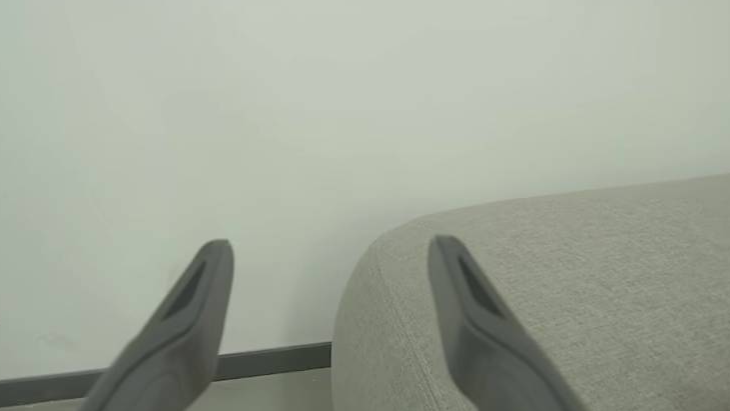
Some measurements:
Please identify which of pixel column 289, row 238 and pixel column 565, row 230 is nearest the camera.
Pixel column 565, row 230.
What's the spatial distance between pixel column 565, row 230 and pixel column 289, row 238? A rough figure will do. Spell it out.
Thirty-nine centimetres.
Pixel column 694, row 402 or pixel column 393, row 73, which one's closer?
Pixel column 694, row 402.
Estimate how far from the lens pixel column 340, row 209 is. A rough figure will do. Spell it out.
Sixty-eight centimetres.
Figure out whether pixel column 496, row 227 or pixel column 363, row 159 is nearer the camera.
Pixel column 496, row 227.
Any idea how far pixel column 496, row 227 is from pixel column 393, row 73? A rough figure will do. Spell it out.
Twenty-seven centimetres.
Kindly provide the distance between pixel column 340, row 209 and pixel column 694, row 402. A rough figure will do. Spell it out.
Forty-nine centimetres.
